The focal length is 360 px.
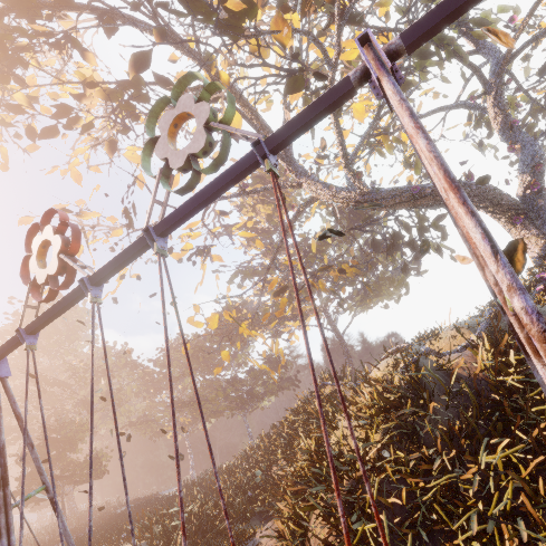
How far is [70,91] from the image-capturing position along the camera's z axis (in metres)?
22.3

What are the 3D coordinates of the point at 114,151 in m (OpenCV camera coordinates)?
(-7.39, -5.61, 17.84)

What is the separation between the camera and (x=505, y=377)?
754cm

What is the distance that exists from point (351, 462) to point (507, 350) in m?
4.63

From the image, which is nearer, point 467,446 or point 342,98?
point 342,98

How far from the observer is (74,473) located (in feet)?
91.6

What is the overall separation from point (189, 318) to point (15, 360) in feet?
118

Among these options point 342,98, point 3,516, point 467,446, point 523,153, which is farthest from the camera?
point 523,153

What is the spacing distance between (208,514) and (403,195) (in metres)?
16.3

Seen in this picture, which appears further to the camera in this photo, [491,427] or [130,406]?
[130,406]

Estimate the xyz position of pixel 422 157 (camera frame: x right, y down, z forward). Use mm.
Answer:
(982, -736, 2344)

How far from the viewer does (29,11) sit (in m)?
13.5

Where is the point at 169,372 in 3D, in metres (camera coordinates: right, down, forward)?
(-0.82, 0.81, 2.86)

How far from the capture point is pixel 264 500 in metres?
16.1

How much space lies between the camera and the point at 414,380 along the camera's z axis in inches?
312

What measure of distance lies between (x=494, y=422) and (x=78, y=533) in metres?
34.1

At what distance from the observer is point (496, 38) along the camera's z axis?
434 centimetres

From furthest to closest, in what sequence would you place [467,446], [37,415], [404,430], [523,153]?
[37,415] > [523,153] > [404,430] > [467,446]

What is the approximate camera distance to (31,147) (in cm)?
2037

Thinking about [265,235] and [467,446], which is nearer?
[467,446]

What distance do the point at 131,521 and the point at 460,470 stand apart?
6157mm

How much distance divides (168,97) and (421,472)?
8.11 metres

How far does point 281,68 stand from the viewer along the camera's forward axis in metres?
12.6
